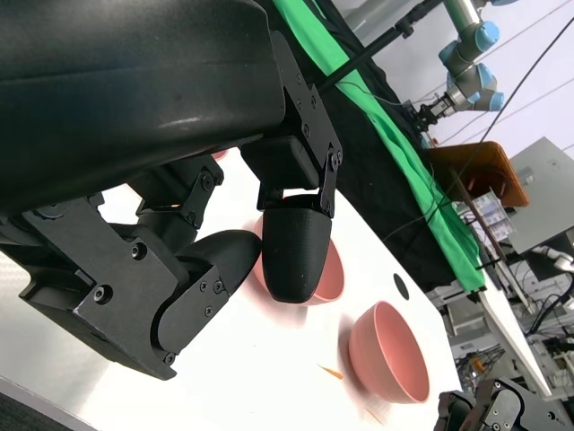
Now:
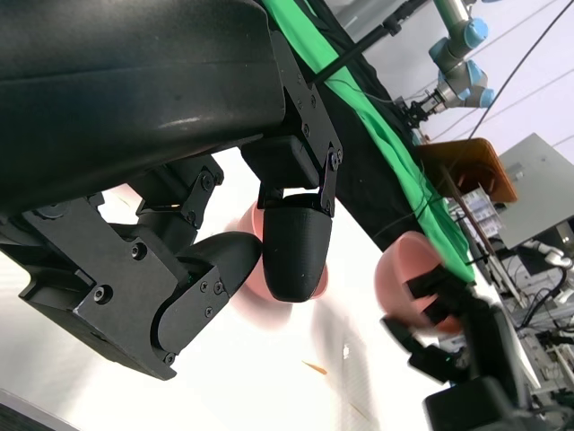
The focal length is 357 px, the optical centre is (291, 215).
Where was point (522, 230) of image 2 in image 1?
[532, 235]
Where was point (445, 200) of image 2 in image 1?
[453, 204]
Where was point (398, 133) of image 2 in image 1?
[408, 136]
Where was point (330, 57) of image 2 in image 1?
[341, 60]
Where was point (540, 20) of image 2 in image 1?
[551, 23]
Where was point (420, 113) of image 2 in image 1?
[429, 116]
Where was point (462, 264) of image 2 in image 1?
[472, 268]
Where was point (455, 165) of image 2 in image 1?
[465, 169]
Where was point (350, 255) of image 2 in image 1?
[362, 258]
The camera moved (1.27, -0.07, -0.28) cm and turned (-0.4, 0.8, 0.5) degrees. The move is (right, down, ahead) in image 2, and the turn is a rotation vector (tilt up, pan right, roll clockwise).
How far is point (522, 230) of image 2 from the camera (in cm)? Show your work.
In image 1: (532, 235)
Lens distortion: small
With the camera's turn undone = (532, 235) rotated by (0.4, -0.8, -0.5) degrees = (525, 230)
Disparity in x = 525 - 522 = 3 px, too small to triangulate
Depth by eye ≈ 136.9 cm
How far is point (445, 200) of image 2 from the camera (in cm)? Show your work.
In image 1: (453, 204)
Lens distortion: small
With the camera's turn undone = (453, 204) rotated by (0.4, -0.8, -0.5) degrees = (447, 200)
Disparity in x = 447 - 445 = 2 px, too small to triangulate
Depth by eye ≈ 124.7 cm
